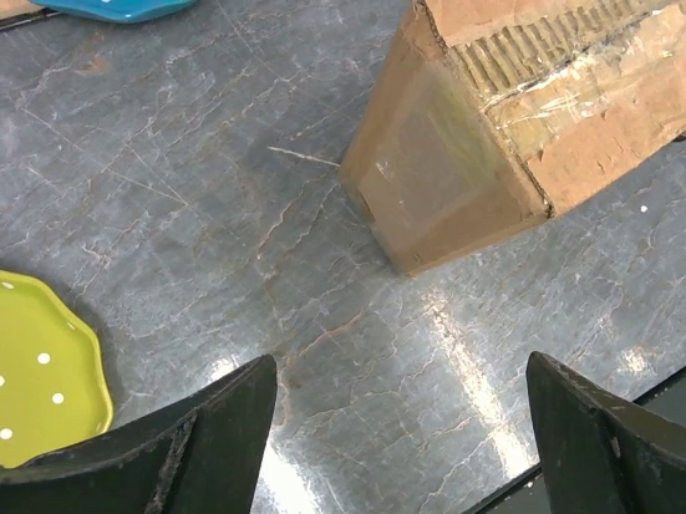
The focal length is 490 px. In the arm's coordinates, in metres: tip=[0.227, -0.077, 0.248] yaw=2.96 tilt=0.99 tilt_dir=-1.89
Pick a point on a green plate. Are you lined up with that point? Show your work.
Green plate: pixel (56, 405)
Going straight down, the gripper lands at: (341, 353)
Gap right in the image ≈ -0.195 m
Gap up in the image ≈ -0.034 m
Image right, in the arm's axes = (cos(yaw), sin(yaw)) = (cos(2.96), sin(2.96)) = (-0.984, 0.181)
Image up, in the arm's axes = (-sin(yaw), cos(yaw)) = (-0.181, -0.984)
Move = gap right * image right + gap up * image up = -0.195 * (-0.984, 0.181) + (-0.034) * (-0.181, -0.984) = (0.198, -0.002) m
Target = tip + move = (0.227, -0.077) + (0.198, -0.002) = (0.425, -0.079) m
Length of the move = sqrt(0.198^2 + (-0.002)^2) = 0.198 m
Lined up (within 0.02 m)? 0.198 >= 0.02, so no
